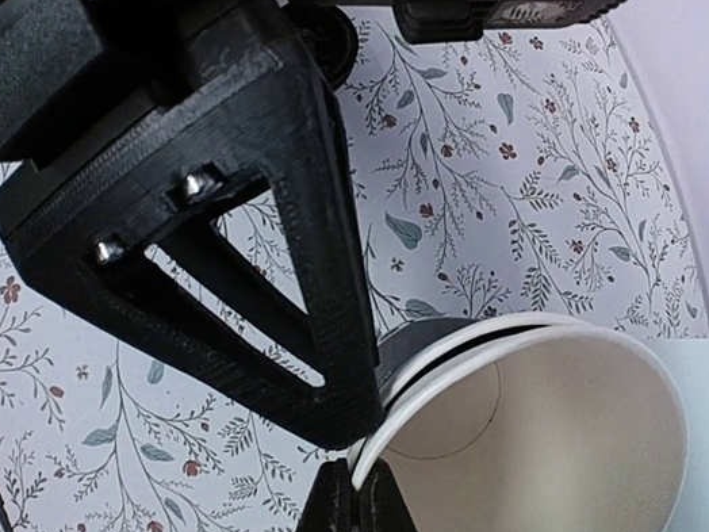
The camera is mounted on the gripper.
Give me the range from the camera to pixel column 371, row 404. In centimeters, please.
approximately 9.1 cm
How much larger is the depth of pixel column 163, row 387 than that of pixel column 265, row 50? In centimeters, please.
approximately 22.8 cm
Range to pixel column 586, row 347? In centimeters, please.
approximately 10.9 cm
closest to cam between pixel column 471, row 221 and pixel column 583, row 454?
pixel column 583, row 454
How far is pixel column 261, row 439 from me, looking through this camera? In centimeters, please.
approximately 30.0 cm
